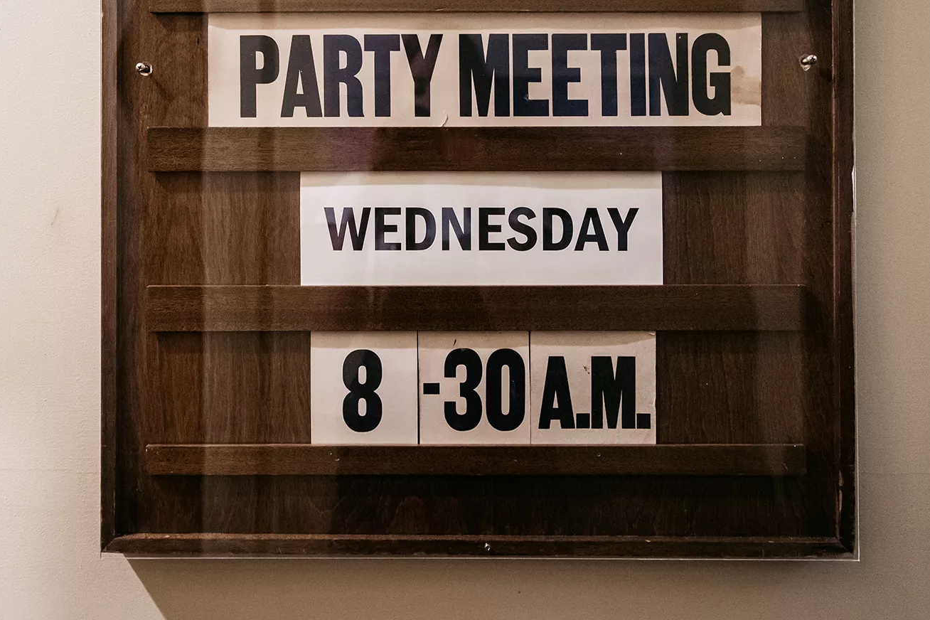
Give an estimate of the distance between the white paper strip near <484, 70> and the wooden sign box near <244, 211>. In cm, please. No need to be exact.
22
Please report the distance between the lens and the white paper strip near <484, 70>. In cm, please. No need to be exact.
79
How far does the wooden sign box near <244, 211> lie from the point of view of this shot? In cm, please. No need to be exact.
79
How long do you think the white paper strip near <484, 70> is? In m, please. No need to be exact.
0.45
